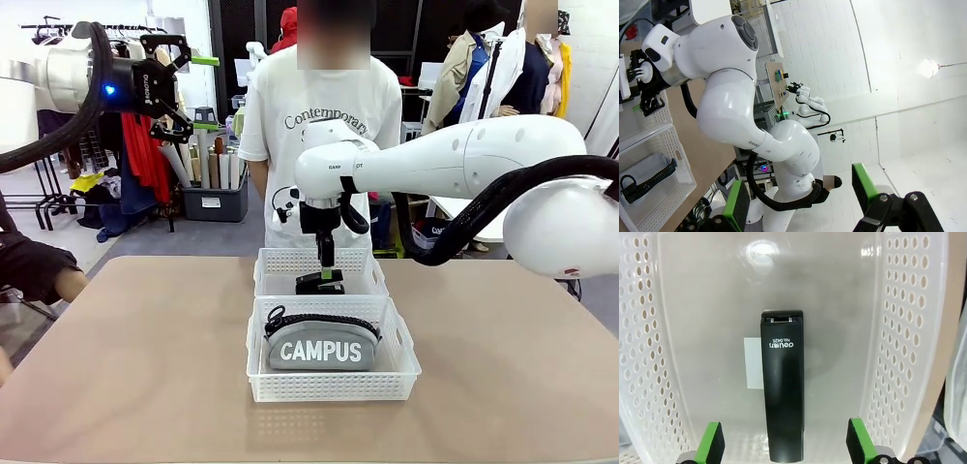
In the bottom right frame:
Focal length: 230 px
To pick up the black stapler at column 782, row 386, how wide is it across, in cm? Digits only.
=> 2.8
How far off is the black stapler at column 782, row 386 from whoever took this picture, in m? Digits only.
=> 0.158
